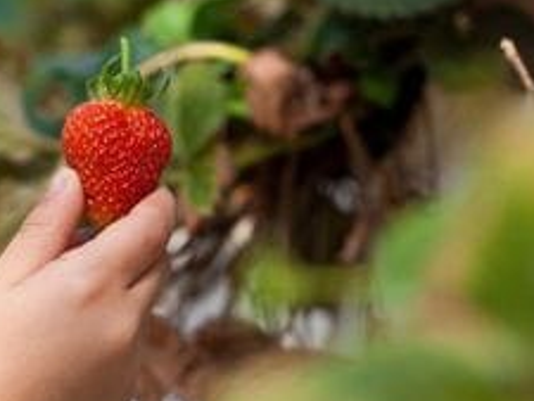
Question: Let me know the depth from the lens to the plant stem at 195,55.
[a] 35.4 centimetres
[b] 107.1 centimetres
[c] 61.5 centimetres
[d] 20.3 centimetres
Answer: [b]

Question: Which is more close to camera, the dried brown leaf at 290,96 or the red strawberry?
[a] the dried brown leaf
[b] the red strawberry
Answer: [b]

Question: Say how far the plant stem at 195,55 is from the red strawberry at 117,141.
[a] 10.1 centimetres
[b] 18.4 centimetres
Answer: [b]

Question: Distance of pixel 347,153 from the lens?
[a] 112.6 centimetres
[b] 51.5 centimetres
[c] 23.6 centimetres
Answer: [a]

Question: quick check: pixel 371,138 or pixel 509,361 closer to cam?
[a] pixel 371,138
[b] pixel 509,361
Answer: [b]

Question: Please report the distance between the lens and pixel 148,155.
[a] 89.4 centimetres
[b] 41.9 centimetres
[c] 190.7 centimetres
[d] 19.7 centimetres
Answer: [a]

